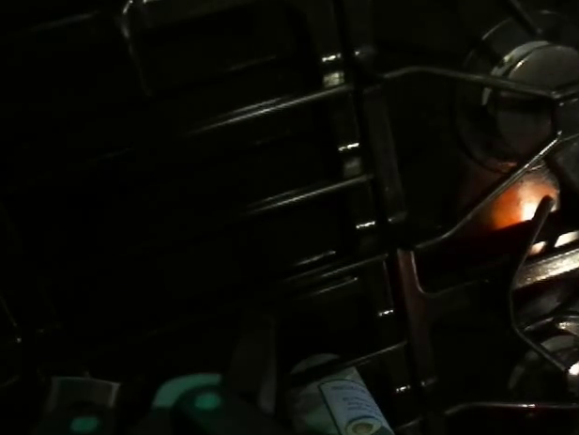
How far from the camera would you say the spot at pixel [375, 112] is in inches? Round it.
15 inches

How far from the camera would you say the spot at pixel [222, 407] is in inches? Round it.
4 inches

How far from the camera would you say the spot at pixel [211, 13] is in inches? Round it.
14 inches

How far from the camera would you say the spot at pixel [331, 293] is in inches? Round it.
17 inches

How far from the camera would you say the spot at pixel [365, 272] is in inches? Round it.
17 inches

